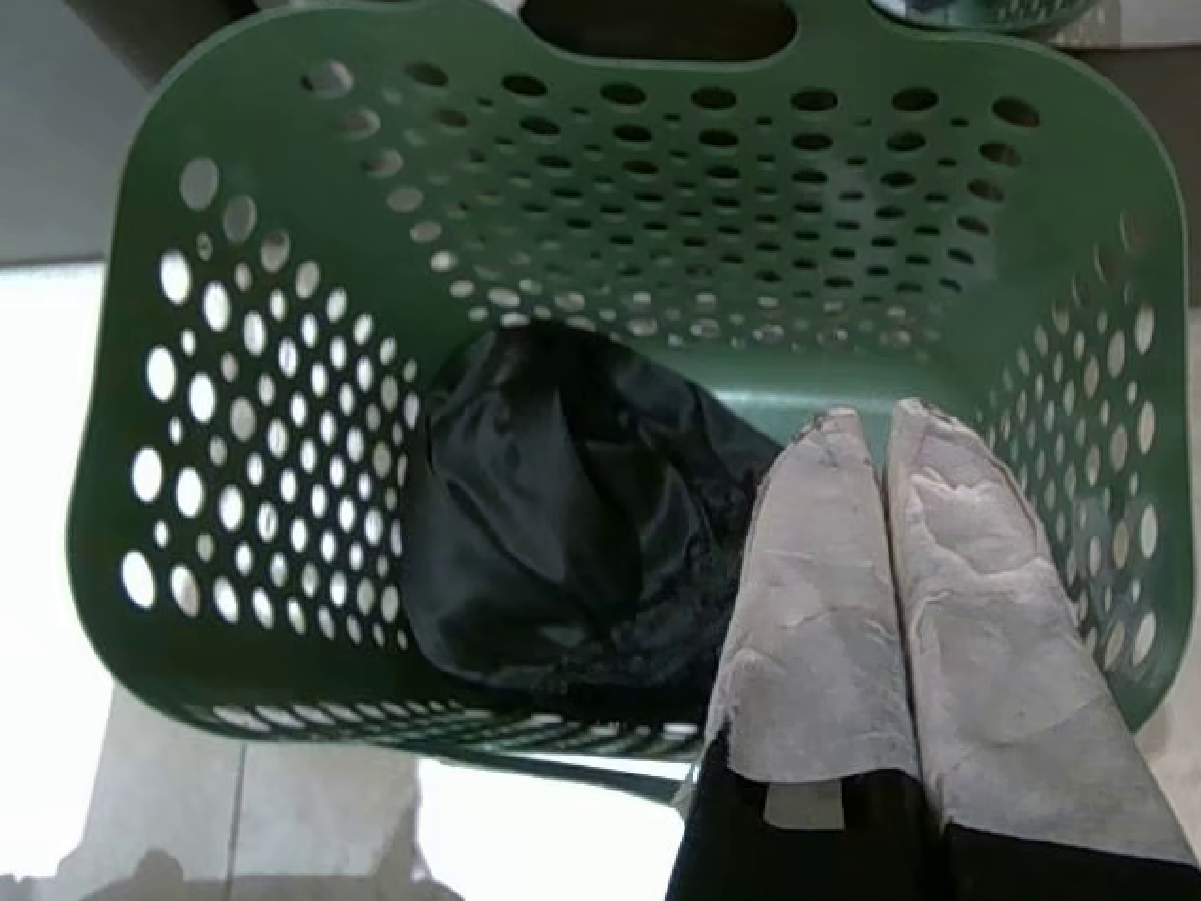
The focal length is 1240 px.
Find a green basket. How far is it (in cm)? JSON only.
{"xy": [697, 208], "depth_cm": 56.7}
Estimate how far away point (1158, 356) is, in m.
0.447
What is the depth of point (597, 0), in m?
0.434
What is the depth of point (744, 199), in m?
0.556
